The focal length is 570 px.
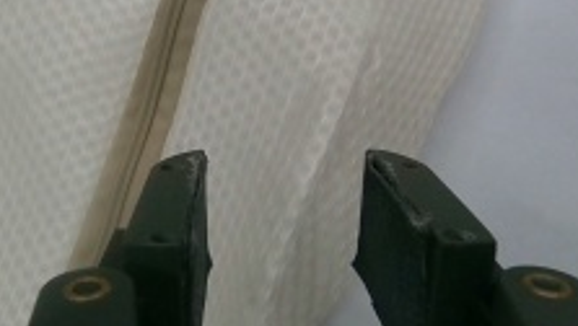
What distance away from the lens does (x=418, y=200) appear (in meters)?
0.086

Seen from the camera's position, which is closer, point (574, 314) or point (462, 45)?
point (574, 314)

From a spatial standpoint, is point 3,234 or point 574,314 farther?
point 3,234

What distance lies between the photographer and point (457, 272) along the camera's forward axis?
0.076 meters

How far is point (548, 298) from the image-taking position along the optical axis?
71mm

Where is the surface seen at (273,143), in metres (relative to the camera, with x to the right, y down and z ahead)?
(-0.004, -0.005, 0.137)

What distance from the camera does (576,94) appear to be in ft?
0.543

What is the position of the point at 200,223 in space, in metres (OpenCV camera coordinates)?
(-0.014, 0.010, 0.090)

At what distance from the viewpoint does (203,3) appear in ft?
0.462

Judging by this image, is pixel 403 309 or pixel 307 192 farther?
pixel 307 192

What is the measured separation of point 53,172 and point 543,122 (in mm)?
140

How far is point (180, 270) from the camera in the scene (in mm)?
75

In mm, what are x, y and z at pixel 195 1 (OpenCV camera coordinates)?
(-24, -41, 142)

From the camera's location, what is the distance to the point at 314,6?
0.145 meters

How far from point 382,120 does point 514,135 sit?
3.8 cm

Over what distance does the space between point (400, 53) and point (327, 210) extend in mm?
55

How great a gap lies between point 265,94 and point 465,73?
7.0 centimetres

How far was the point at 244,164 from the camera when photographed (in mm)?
136

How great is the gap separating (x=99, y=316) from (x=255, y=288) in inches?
2.66

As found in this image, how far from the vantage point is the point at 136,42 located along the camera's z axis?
15.7cm

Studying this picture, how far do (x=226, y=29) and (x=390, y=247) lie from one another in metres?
0.075
